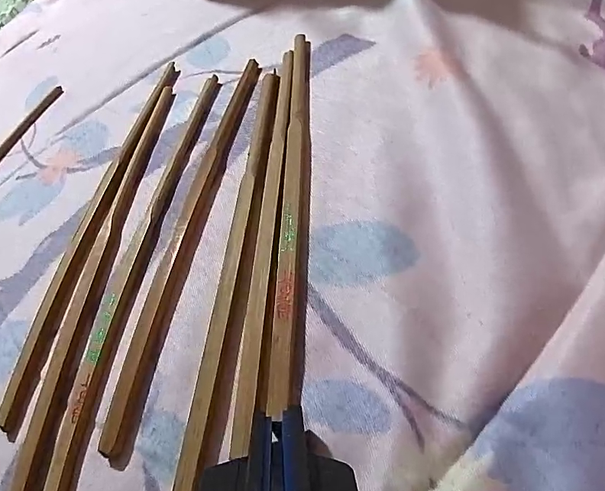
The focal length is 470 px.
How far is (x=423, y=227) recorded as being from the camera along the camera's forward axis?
0.156 m

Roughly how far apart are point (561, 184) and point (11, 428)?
22.3 cm

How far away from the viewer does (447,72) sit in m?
0.203

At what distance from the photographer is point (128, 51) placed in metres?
0.292

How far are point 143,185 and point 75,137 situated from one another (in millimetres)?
78

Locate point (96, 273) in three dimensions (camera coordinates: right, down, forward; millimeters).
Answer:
(-79, 9, 169)

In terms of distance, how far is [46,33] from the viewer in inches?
14.76

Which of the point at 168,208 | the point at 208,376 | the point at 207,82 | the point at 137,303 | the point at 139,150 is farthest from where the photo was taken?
the point at 207,82

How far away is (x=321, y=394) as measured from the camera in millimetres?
127

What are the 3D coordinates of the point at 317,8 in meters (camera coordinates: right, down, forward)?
(0.011, -0.154, 0.276)

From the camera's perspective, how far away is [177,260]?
16.5cm

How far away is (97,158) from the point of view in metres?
0.219

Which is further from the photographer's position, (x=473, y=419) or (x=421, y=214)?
(x=421, y=214)

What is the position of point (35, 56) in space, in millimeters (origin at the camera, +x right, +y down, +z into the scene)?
(-228, -174, 341)

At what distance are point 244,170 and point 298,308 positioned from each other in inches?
2.76

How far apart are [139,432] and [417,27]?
0.764 feet

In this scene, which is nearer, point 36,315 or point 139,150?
point 36,315

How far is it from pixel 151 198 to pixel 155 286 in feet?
0.155

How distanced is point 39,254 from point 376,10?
0.232 m

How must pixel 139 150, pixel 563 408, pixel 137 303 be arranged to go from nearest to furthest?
pixel 563 408 < pixel 137 303 < pixel 139 150

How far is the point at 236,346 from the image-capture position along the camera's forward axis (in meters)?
0.143

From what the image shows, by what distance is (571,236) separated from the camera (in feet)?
0.476

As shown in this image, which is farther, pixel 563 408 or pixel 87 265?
pixel 87 265
